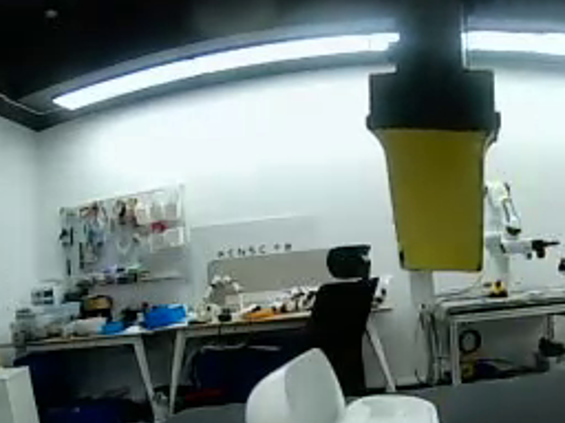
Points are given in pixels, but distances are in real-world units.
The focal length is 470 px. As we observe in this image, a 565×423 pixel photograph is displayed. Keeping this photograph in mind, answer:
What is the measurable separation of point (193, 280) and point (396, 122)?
325.6 cm

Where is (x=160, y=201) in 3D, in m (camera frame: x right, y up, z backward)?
(-0.913, 0.098, -3.395)

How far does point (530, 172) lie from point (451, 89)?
325.0 cm

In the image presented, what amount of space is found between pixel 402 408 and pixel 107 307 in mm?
3503

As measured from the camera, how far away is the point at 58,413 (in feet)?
8.319

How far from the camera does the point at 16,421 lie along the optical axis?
206.6 cm

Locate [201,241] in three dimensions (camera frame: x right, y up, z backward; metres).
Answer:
(-0.575, -0.196, -3.289)

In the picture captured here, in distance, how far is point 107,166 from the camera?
3573mm

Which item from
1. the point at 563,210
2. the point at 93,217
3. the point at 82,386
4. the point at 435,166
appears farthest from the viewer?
the point at 93,217

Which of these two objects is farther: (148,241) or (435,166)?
(148,241)

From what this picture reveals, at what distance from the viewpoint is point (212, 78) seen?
3448mm

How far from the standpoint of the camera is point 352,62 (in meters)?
3.341

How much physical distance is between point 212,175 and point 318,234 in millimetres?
899

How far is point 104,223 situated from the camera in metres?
3.471

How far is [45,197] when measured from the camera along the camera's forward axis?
3660mm

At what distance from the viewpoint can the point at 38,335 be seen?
291.6 centimetres

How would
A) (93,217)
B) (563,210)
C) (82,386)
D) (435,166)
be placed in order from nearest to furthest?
(435,166) < (563,210) < (82,386) < (93,217)

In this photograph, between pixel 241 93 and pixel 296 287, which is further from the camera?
pixel 241 93

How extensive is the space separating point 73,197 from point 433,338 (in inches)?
116.49

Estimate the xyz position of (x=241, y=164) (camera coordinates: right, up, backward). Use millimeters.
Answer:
(-299, 344, -3349)

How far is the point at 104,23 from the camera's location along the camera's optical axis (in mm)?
3254

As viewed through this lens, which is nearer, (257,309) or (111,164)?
(257,309)

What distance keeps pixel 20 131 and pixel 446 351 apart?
3.748 meters
